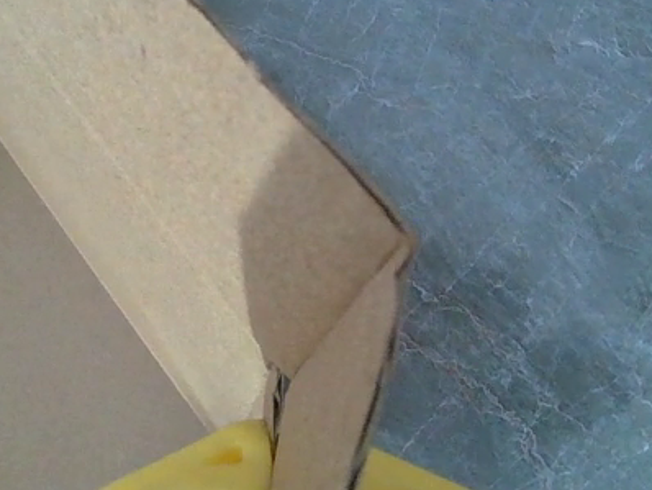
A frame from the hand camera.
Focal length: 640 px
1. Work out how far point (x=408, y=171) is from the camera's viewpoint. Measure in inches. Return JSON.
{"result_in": 9.4}
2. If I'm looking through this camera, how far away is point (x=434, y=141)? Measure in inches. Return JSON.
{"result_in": 9.3}
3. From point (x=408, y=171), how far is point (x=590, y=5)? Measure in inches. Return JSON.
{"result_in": 3.3}
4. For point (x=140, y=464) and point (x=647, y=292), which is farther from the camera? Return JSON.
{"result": "point (x=140, y=464)"}
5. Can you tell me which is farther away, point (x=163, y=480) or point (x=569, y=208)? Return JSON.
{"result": "point (x=569, y=208)"}
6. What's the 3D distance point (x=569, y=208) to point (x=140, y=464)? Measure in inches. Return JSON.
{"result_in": 7.4}
